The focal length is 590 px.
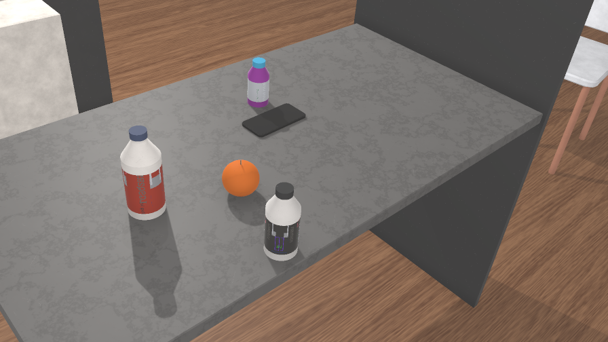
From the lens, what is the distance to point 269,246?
3.310ft

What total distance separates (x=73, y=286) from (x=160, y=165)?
24.5cm

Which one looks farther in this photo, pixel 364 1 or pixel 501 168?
pixel 364 1

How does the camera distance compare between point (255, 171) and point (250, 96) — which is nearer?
point (255, 171)

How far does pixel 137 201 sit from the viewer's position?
41.25 inches

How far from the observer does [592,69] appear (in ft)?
7.765

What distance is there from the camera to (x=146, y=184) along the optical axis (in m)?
1.027

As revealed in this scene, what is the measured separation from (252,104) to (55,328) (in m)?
0.708

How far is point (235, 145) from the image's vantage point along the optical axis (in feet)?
4.203

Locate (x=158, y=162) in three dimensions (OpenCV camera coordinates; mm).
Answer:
(-253, -15, 1023)

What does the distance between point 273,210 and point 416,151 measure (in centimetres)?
47.4

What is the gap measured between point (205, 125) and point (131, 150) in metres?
0.347

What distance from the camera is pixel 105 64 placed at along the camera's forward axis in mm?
2637

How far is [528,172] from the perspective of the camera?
2.562 meters

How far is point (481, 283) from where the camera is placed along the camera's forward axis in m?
1.867

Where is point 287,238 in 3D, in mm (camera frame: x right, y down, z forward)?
(-28, 113, 988)
